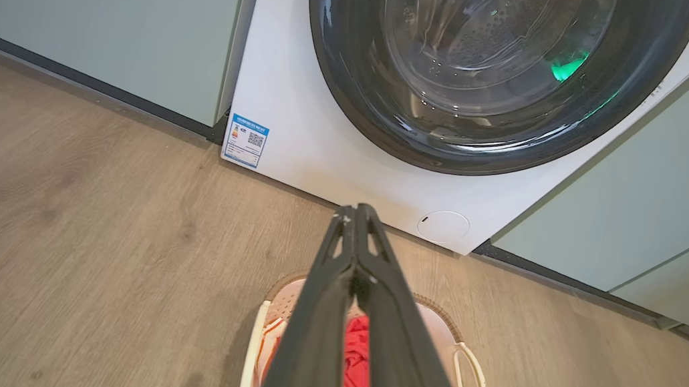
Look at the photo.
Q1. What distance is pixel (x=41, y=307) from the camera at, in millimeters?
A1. 428 mm.

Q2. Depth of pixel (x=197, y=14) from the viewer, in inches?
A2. 19.0 in.

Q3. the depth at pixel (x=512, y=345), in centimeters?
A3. 71.7 cm.

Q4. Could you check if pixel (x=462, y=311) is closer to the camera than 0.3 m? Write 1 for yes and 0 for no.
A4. 0

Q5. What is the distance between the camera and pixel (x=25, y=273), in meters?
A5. 0.448 m.

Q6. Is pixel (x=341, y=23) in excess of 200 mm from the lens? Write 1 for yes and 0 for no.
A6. 1

